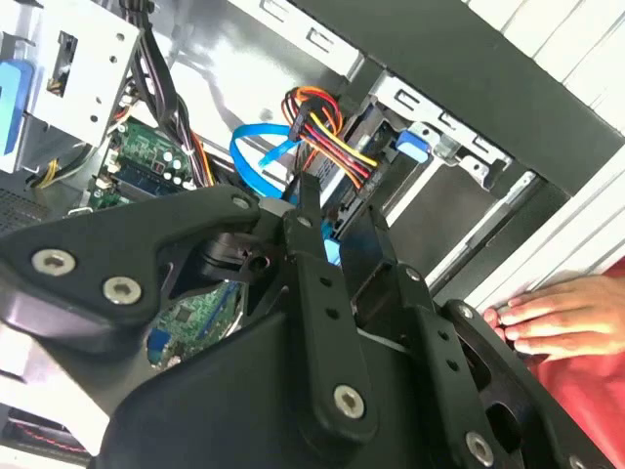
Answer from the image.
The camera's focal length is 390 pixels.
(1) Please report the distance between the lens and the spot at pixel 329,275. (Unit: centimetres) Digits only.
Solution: 9.5
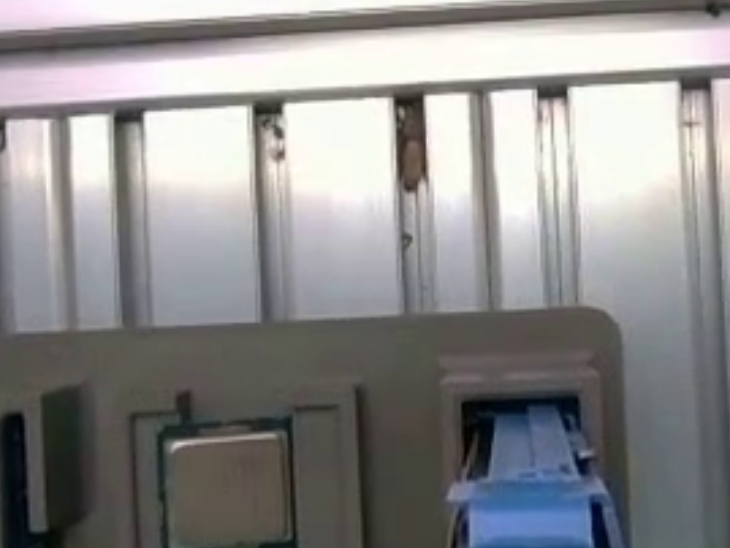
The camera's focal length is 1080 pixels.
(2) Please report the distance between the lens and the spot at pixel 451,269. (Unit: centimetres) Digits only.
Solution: 30.0
